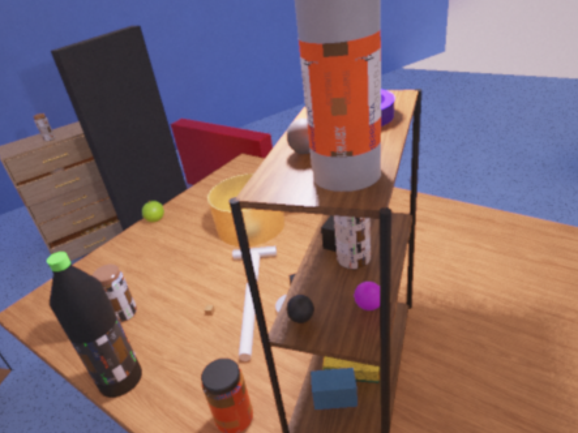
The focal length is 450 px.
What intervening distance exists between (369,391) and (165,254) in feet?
2.21

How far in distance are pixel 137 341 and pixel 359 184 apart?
70.3 cm

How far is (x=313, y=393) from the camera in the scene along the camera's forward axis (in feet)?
2.43

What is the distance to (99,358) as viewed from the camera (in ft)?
2.58

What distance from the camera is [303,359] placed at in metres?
0.87

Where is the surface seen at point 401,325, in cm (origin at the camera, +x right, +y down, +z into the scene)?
(22.4, 21.8, 90.1)

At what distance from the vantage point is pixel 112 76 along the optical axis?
2250 millimetres

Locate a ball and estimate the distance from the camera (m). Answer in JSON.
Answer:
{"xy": [367, 295], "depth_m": 0.615}

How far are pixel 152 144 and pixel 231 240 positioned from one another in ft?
5.09

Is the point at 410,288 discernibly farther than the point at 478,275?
No

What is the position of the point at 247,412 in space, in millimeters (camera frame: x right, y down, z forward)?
(-71, 331, 747)

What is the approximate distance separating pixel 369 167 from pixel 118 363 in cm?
61.6

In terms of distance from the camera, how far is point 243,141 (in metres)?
2.84

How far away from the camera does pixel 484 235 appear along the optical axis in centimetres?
112.2

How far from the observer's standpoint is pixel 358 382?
802 mm

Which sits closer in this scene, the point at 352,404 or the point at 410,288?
the point at 352,404

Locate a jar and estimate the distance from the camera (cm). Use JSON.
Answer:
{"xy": [116, 291], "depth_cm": 96.6}

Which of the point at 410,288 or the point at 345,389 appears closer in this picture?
the point at 345,389

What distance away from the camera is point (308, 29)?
39.9cm
